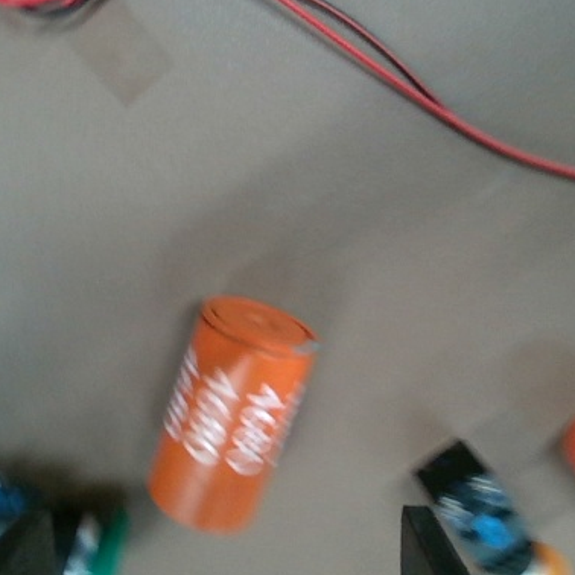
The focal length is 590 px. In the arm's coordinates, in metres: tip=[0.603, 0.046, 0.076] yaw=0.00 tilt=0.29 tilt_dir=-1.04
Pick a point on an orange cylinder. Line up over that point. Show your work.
Orange cylinder: at (233, 414)
Where the gripper would land: (217, 428)
Error right in the picture ~ 0.006 m
Error up in the picture ~ 0.005 m
Picture right, in the arm's axes = (cos(yaw), sin(yaw)) = (cos(0.00), sin(0.00)) = (1.000, 0.000)
Picture up, in the arm's axes = (-sin(yaw), cos(yaw)) = (0.000, 1.000)
Move = error right * picture right + error up * picture up = 0.006 * (1.000, 0.000) + 0.005 * (0.000, 1.000) = (0.006, 0.005) m
New position = tip + move = (0.603, 0.046) + (0.006, 0.005) = (0.609, 0.051) m
Distance to move = sqrt(0.006**2 + 0.005**2) = 0.008 m
Lined up already (within 0.02 m)? 0.008 < 0.02, so yes
